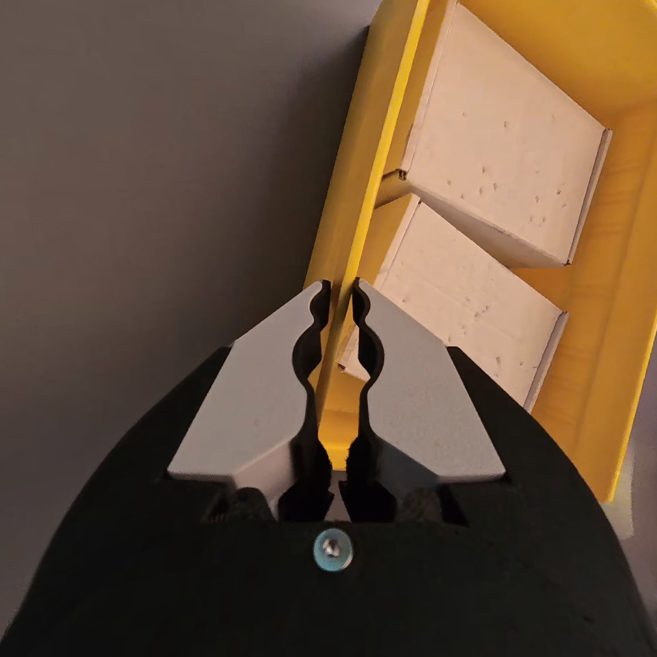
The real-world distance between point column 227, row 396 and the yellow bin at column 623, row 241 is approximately 273 mm.
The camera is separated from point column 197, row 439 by 73 mm.
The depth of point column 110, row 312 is 191 mm.
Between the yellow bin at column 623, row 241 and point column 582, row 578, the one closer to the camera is point column 582, row 578.
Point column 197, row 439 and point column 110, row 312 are 152 mm apart.
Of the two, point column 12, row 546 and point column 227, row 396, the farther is point column 12, row 546.
